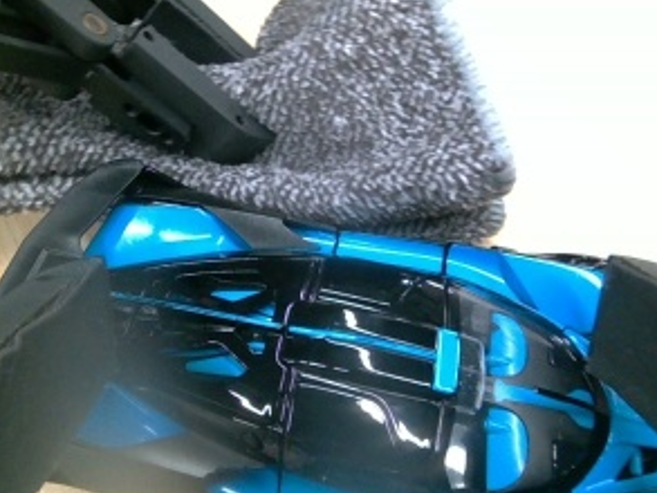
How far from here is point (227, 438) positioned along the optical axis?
8.5 centimetres

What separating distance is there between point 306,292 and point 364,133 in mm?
44

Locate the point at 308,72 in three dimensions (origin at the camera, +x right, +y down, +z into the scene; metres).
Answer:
(-0.005, -0.042, 0.117)

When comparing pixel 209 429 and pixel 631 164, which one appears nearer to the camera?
pixel 209 429

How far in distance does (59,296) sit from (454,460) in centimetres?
6.7

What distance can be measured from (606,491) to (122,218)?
0.358 ft

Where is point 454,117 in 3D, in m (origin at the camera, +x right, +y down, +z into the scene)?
(0.028, -0.029, 0.111)

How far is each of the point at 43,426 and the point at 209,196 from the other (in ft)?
0.213

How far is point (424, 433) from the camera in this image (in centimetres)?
8.3

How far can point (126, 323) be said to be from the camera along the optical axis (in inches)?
3.62

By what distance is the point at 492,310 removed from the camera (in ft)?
0.326

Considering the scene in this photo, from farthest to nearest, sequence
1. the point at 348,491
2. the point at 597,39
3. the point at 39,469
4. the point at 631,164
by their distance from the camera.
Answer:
the point at 597,39, the point at 631,164, the point at 348,491, the point at 39,469

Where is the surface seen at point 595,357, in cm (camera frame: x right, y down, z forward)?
(4.7, 2.0, 8.8)

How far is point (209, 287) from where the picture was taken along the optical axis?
99mm

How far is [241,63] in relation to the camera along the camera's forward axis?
0.401ft

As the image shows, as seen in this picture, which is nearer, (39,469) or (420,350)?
(39,469)

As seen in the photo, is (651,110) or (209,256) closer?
(209,256)

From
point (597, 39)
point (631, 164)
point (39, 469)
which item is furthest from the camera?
point (597, 39)

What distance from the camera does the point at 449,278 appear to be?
0.339ft

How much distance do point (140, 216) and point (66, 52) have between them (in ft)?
0.120

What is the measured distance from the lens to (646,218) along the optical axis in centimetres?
14.1

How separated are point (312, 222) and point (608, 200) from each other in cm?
9.0

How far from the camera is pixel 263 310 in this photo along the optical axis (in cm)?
9.3
